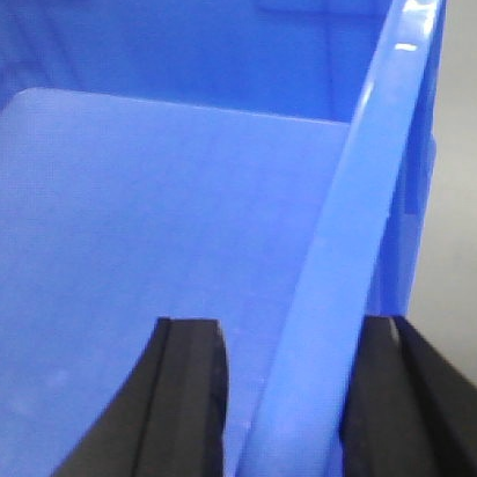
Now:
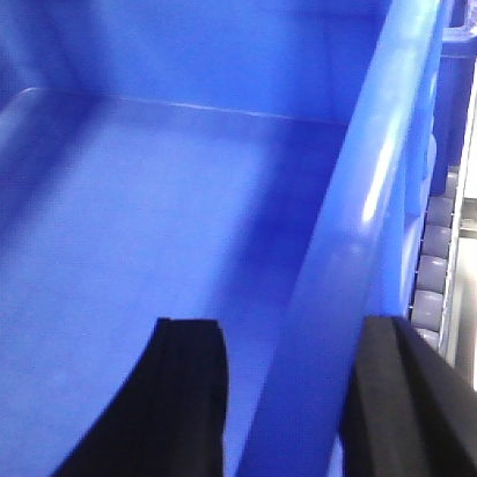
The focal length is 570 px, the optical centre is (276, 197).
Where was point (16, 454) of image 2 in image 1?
[17, 456]
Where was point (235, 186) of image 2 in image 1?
[235, 189]
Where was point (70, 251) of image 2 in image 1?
[70, 254]
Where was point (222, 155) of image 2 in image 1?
[222, 158]
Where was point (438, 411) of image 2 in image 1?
on the gripper
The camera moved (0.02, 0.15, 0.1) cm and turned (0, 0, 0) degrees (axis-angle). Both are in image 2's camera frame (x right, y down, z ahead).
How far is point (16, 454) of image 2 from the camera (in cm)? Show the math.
Match in image 1: (17, 456)
Lens distortion: small
Without the rotation = (17, 456) rotated by (0, 0, 0) degrees = (17, 456)
Disparity in y = 456 - 454 = 2 px, too small to triangulate
Depth ≈ 28.1 cm
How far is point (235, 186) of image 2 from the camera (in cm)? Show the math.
Match in image 1: (235, 189)
Lens distortion: small
Without the rotation = (235, 189) rotated by (0, 0, 0) degrees = (235, 189)
Disparity in y = 189 - 186 = 3 px, too small to triangulate
Depth ≈ 34.5 cm
